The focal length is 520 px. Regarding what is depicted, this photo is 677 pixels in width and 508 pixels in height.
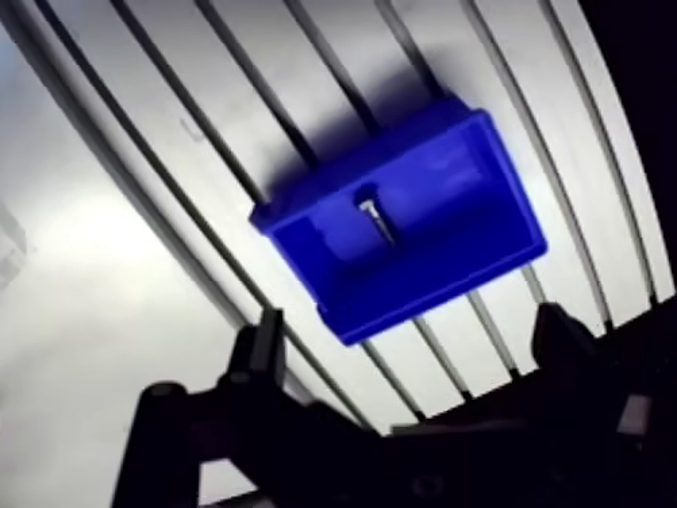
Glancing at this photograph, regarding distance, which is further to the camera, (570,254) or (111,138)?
(570,254)

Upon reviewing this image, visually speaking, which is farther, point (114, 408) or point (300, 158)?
point (114, 408)

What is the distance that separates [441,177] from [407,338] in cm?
14.6

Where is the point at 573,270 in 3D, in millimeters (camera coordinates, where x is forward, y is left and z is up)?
(400, -195, -14)

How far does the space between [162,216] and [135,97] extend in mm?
97

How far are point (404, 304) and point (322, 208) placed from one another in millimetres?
95

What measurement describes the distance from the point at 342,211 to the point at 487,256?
11.1 cm

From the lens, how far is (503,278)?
1.333 ft

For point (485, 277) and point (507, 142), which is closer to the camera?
point (485, 277)

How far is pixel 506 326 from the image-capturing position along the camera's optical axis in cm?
42.7

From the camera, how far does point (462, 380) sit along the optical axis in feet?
1.545

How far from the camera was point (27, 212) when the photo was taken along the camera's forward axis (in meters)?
0.375

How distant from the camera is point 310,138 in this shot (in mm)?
357

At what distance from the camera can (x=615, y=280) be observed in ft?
1.325

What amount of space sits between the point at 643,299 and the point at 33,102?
0.538 meters

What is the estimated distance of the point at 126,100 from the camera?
34.4 cm

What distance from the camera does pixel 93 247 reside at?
1.273ft

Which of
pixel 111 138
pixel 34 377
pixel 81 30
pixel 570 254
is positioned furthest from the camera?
pixel 34 377

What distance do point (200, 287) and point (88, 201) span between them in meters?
0.113

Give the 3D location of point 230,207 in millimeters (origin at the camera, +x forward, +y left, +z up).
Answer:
(384, 81, 35)

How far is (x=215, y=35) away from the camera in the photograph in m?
0.323

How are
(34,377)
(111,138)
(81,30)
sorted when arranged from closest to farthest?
(81,30) → (111,138) → (34,377)

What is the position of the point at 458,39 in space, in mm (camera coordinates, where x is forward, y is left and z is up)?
(320, -81, 143)
